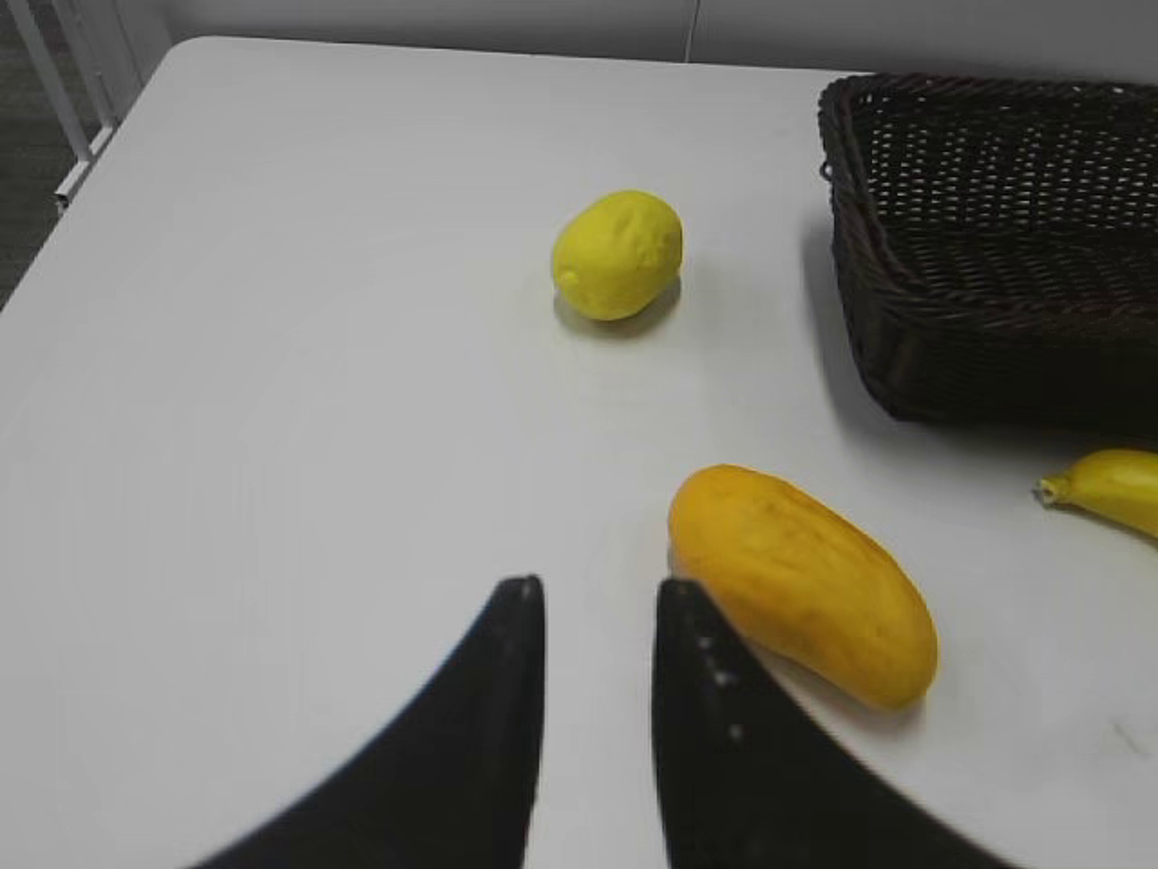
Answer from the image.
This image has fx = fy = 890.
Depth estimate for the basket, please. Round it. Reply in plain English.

Measured from the camera, the basket is 51 cm away.

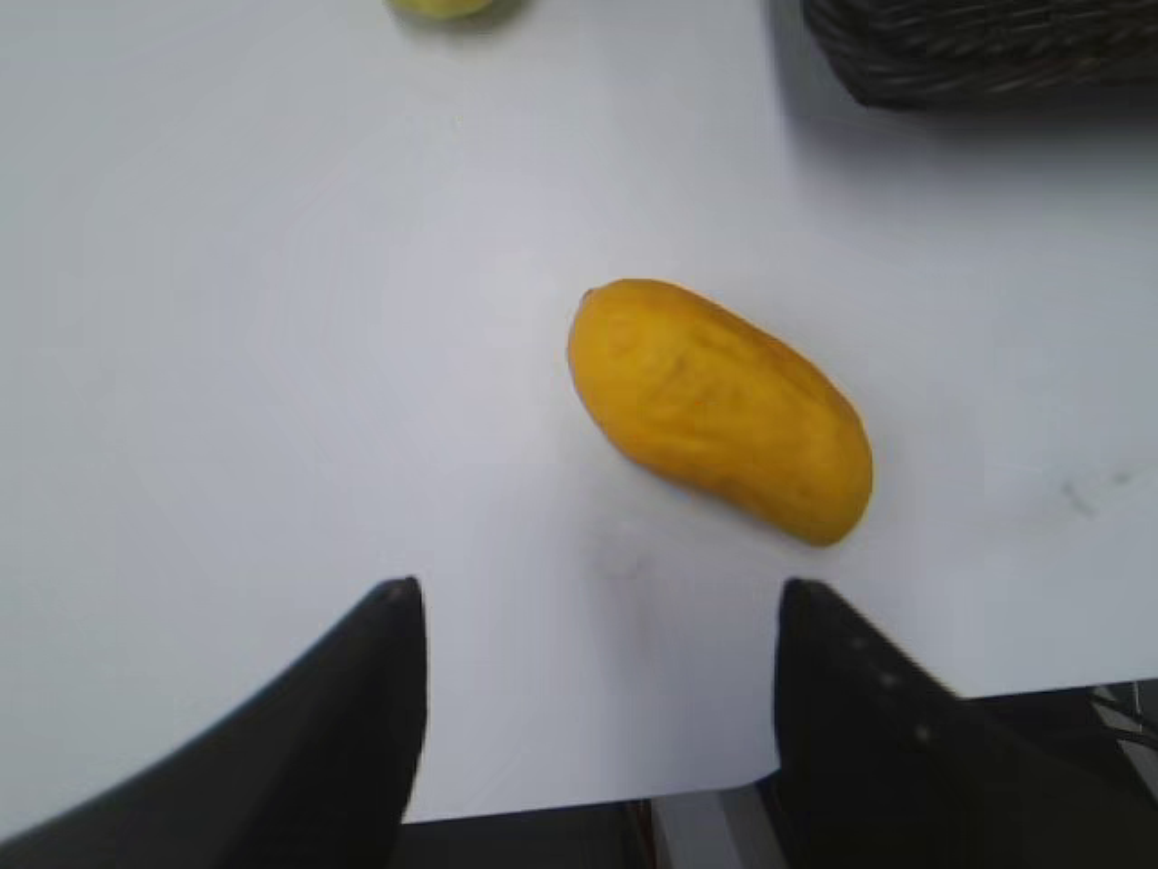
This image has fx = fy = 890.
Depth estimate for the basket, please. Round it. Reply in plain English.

Measured from the camera, the basket is 24 cm away.

